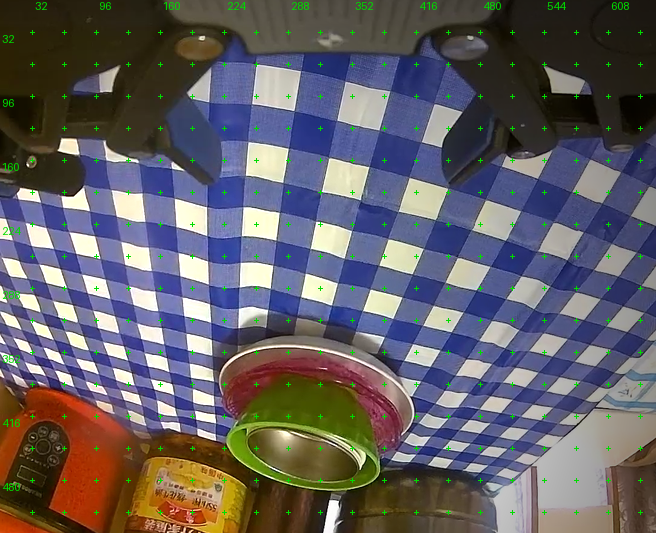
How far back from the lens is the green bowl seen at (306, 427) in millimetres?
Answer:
356 mm
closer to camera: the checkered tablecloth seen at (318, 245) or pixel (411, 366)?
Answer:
The checkered tablecloth seen at (318, 245)
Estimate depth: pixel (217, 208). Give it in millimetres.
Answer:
328 mm
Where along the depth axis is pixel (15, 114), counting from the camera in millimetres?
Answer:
74 mm
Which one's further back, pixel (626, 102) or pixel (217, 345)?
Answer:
Pixel (217, 345)
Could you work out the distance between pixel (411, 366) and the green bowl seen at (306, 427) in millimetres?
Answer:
132 mm
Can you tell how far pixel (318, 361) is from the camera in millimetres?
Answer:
388 mm
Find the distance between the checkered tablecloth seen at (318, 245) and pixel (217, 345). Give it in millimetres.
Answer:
174 mm
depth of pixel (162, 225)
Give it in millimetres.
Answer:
345 mm
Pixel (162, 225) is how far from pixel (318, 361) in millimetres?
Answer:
176 mm
